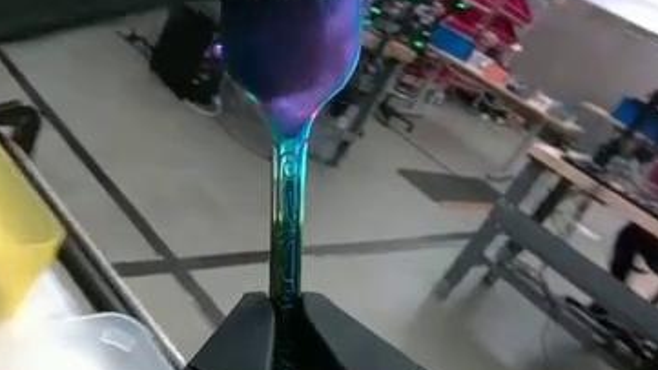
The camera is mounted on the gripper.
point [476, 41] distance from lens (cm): 563
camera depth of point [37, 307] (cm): 39
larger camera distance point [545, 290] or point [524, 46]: point [524, 46]
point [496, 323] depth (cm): 305
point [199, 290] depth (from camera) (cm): 196
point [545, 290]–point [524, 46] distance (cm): 314
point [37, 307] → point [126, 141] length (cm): 244
